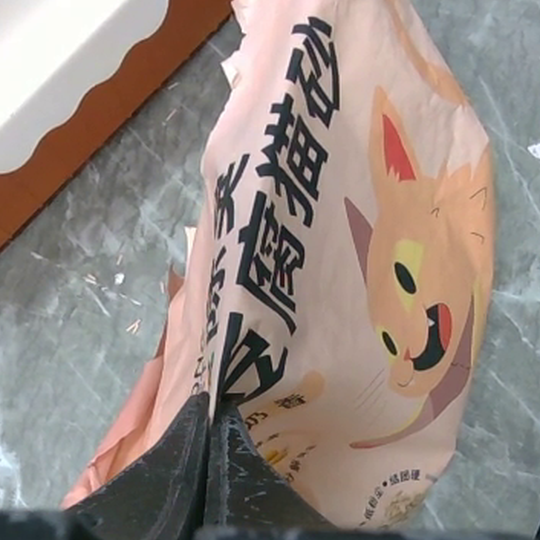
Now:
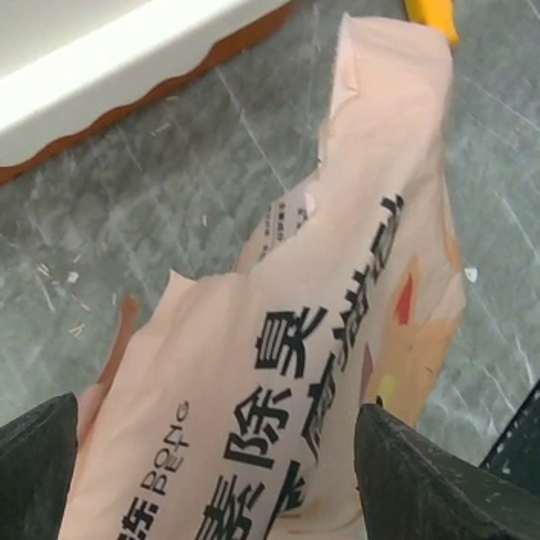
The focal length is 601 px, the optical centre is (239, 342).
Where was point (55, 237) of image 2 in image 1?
[96, 247]
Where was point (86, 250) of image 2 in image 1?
[126, 249]
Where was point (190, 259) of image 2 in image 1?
hidden
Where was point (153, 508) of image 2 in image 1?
hidden
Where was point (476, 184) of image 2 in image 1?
[515, 56]
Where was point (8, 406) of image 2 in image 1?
[85, 416]
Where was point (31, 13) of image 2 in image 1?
out of view
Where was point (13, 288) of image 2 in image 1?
[67, 304]
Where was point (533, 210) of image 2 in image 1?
out of view
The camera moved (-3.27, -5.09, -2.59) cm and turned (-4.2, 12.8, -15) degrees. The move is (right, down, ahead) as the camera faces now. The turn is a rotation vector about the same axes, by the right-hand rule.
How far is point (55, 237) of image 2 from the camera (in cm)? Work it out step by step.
Same point in image 1: (96, 247)
Lens distortion: small
With the camera's turn undone = (96, 247) rotated by (4.2, -12.8, 15) degrees = (-19, 136)
Shift in y = 136 − 237 = -101 px
Pixels from centre = 136 − 342 = -206 px
Depth = (focal length × move down − pixels from centre × move ahead) / shift = (601 × (-5.09) − (-206) × (-2.59)) / (-101) = (-3059.09 − 533.54) / (-101) = -3592.63 / (-101) = 35.6 cm
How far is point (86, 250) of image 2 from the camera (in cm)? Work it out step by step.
Same point in image 1: (126, 249)
Lens distortion: small
With the camera's turn undone = (126, 249) rotated by (4.2, -12.8, 15) degrees = (14, 149)
Shift in y = 149 − 250 = -101 px
Pixels from centre = 149 − 342 = -193 px
Depth = (focal length × move down − pixels from centre × move ahead) / shift = (601 × (-5.09) − (-193) × (-2.59)) / (-101) = (-3059.09 − 499.87) / (-101) = -3558.96 / (-101) = 35.2 cm
